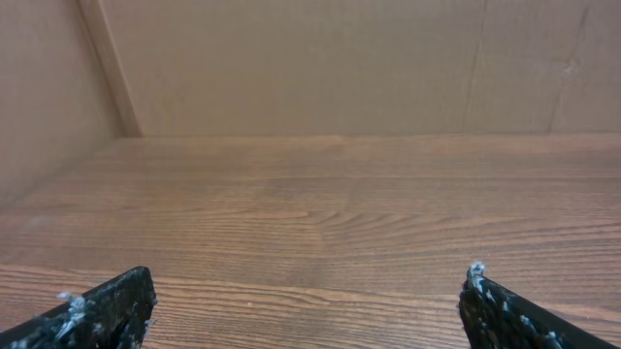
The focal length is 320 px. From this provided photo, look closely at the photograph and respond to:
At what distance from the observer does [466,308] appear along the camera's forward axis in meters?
0.093

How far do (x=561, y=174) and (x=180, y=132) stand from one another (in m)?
0.694

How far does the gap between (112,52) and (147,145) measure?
19.6cm

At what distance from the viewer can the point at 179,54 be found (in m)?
0.609

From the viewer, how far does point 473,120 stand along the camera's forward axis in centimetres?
57.8

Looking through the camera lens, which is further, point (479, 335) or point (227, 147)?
point (227, 147)

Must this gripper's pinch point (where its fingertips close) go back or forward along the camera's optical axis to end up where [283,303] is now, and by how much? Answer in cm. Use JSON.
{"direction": "forward", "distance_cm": 19.9}

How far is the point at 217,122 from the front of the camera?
66.6cm

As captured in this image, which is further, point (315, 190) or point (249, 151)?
point (249, 151)

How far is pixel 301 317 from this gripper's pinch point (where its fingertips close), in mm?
207

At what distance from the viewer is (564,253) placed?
317mm

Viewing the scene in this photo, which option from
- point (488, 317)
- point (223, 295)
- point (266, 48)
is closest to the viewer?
point (488, 317)

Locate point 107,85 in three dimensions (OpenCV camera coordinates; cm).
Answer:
(-43.6, -19.1, 66.7)

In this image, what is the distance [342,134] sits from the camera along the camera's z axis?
0.632 metres

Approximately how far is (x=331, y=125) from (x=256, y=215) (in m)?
0.283

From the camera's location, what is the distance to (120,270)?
1.144ft

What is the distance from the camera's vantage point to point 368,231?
373 mm

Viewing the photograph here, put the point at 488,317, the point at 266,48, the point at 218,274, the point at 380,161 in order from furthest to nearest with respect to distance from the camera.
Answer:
the point at 266,48 → the point at 380,161 → the point at 218,274 → the point at 488,317

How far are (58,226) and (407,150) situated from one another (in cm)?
54.0

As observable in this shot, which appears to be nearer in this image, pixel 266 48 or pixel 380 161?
pixel 380 161

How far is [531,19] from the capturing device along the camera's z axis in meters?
0.489

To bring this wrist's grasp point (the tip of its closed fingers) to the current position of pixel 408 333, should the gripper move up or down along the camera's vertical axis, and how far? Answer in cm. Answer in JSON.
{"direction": "down", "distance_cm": 9.7}

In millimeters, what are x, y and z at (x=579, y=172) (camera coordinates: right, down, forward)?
(381, -4, 443)

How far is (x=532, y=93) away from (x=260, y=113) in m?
0.495

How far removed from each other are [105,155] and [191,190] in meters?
0.285

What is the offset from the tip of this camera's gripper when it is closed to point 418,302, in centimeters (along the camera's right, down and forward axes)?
(9.7, 8.2, 18.7)

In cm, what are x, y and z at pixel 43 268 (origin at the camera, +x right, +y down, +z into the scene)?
(-31.3, 10.9, 36.4)
